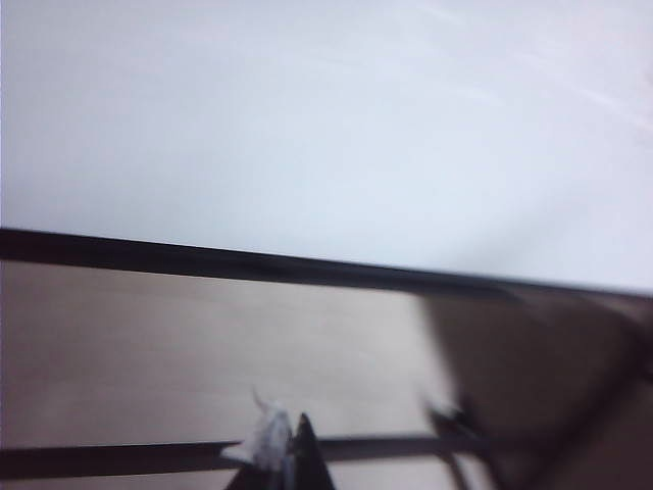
Prompt: Give me the depth of the white tuft seen at (267, 438). I need it in m. Digits only.
Response: 0.086

Prompt: What's the distance from my viewpoint to the surface at (314, 206) in m? Digits only.
Response: 0.445

Prompt: how much further back is the surface at (203, 362) compared to the surface at (101, 249)
I need it in m. Digits only.
Response: 0.839

Prompt: Using depth, how far is the surface at (101, 249) from the white tuft seen at (267, 438) in m? Digits only.
Response: 0.399

Prompt: Depth check: which is nearer the camera, the surface at (371, 357) or the surface at (106, 462)?
Response: surface at (106, 462)

